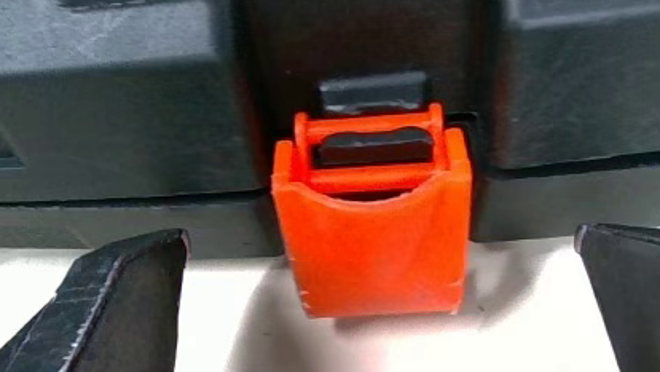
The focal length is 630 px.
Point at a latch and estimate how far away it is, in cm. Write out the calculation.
Pixel: (372, 219)
Edge pixels: (276, 216), (470, 206)
Apparent span = sqrt((470 - 276)^2 + (216 - 206)^2) = 194 px
Physical span: about 2.8 cm
Depth = focal length * physical span / apparent span = 630 * 2.8 / 194 = 9.1 cm
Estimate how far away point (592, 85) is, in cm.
8.4
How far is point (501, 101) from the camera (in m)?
0.09
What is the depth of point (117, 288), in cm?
7.2
